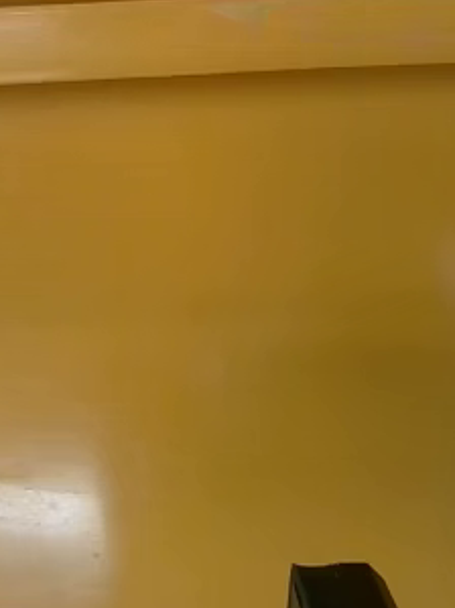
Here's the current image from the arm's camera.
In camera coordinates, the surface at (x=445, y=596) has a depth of 29.8cm.
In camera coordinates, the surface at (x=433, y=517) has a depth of 28.4cm.
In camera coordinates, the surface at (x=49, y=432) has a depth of 25.7cm.
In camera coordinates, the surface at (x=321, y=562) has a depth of 28.8cm.
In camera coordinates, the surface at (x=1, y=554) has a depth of 27.5cm.
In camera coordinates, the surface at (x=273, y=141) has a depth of 22.6cm.
